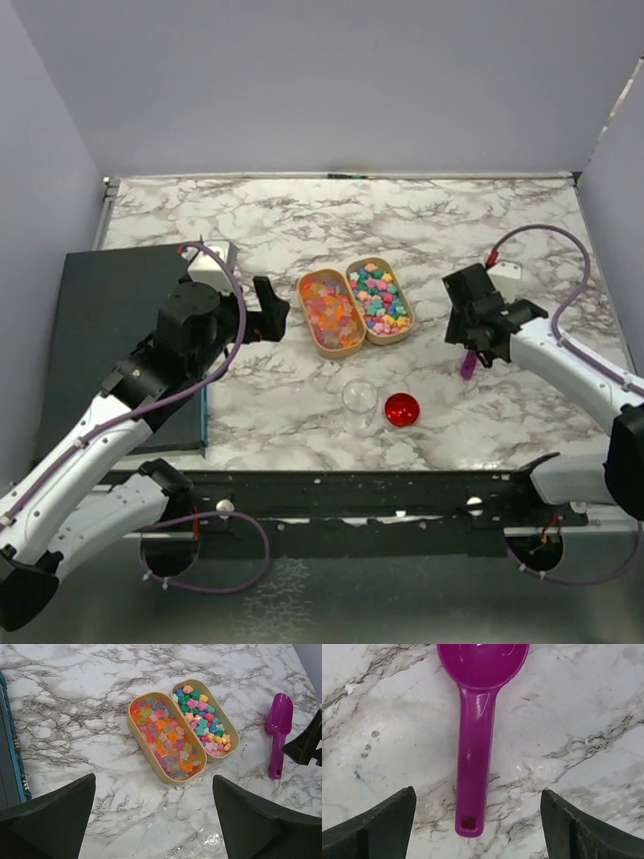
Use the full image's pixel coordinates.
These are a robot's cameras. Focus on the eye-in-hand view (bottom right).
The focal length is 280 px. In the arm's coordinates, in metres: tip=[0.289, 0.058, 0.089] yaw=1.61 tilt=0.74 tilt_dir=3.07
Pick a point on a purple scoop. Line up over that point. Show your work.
Purple scoop: at (482, 667)
Going straight down, the gripper lands at: (473, 781)
Error right in the picture ~ 0.008 m
Error up in the picture ~ 0.077 m
Picture right, in the arm's axes = (cos(yaw), sin(yaw)) = (cos(1.61), sin(1.61)) = (-0.039, 0.999)
Picture up, in the arm's axes = (-sin(yaw), cos(yaw)) = (-0.999, -0.039)
Move = error right * picture right + error up * picture up = 0.008 * (-0.039, 0.999) + 0.077 * (-0.999, -0.039) = (-0.077, 0.005) m
Target = tip + move = (0.289, 0.058) + (-0.077, 0.005) = (0.212, 0.063) m
Length of the move = sqrt((-0.077)**2 + 0.005**2) = 0.077 m
Lined up already (within 0.02 m)? 0.077 >= 0.02, so no
